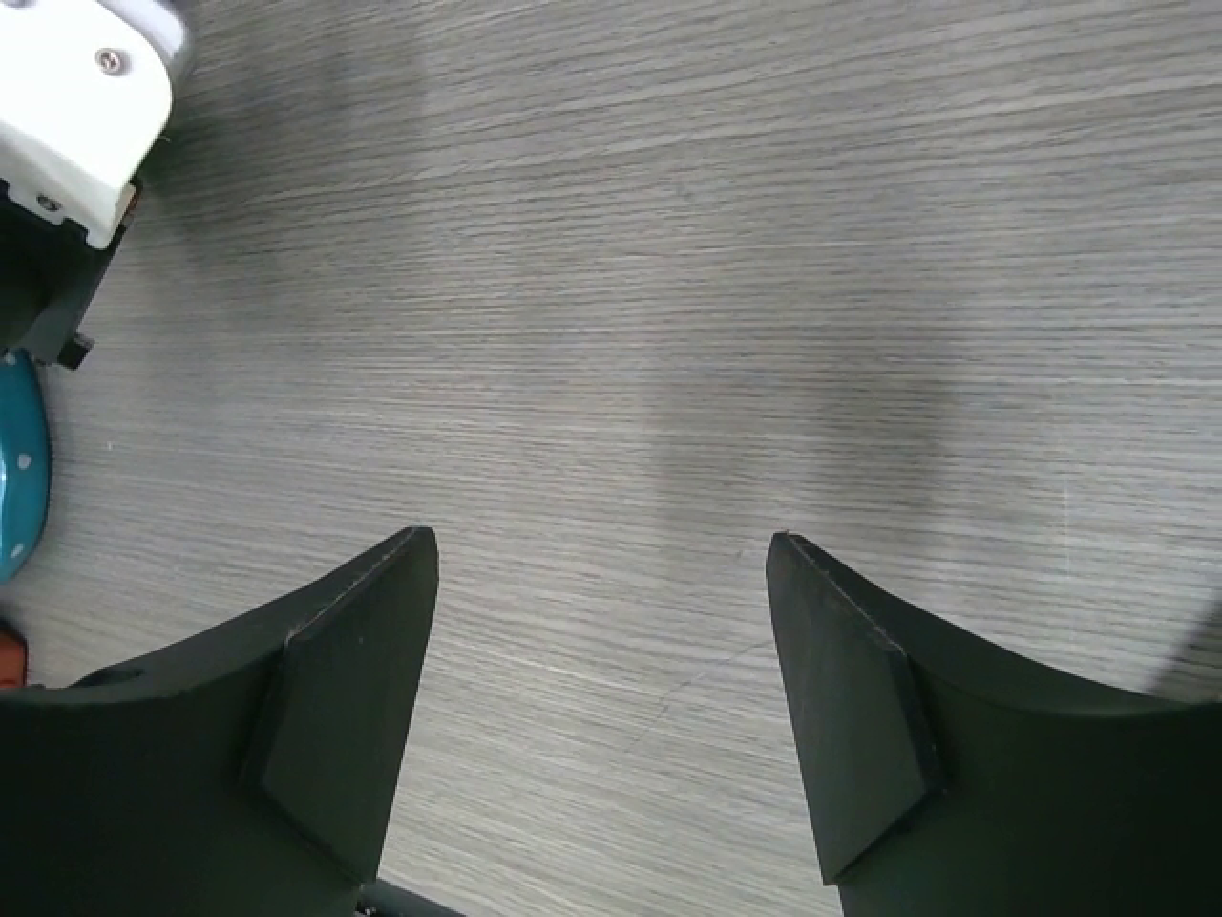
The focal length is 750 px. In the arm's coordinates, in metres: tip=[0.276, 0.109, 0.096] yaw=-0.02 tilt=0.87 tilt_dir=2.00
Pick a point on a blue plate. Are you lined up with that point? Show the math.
Blue plate: at (23, 419)
Going straight down, the gripper lands at: (731, 491)
Offset right in the picture ~ -0.356 m
Offset up in the picture ~ 0.009 m
Picture right, in the arm's axes = (cos(yaw), sin(yaw)) = (cos(-0.02), sin(-0.02)) = (1.000, -0.020)
Picture up, in the arm's axes = (-sin(yaw), cos(yaw)) = (0.020, 1.000)
Move = offset right * picture right + offset up * picture up = -0.356 * (1.000, -0.020) + 0.009 * (0.020, 1.000) = (-0.356, 0.016) m
Target = tip + move = (0.276, 0.109) + (-0.356, 0.016) = (-0.080, 0.125) m
Length of the move = sqrt((-0.356)**2 + 0.016**2) = 0.356 m
Lined up (within 0.02 m)? 0.356 >= 0.02, so no
